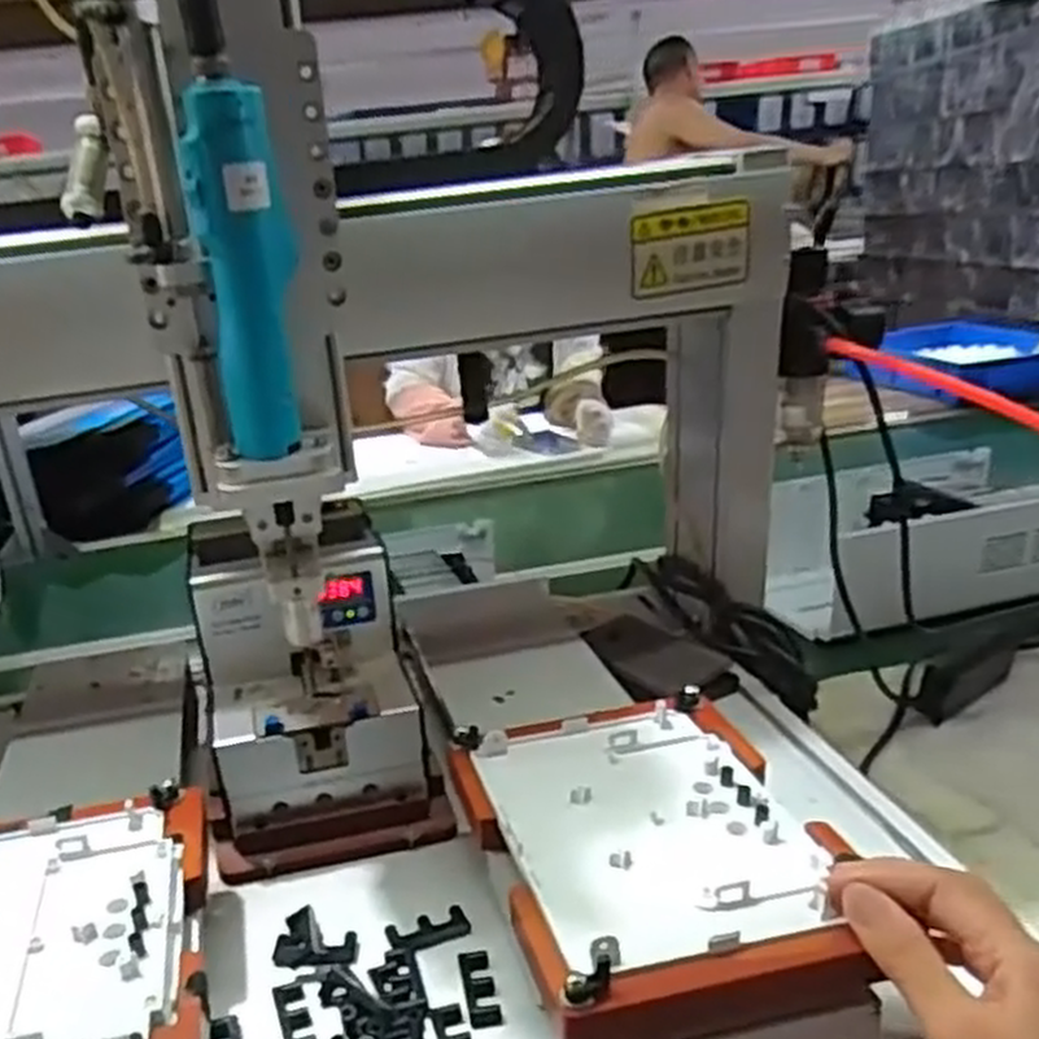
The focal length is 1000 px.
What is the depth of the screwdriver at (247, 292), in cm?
48.5
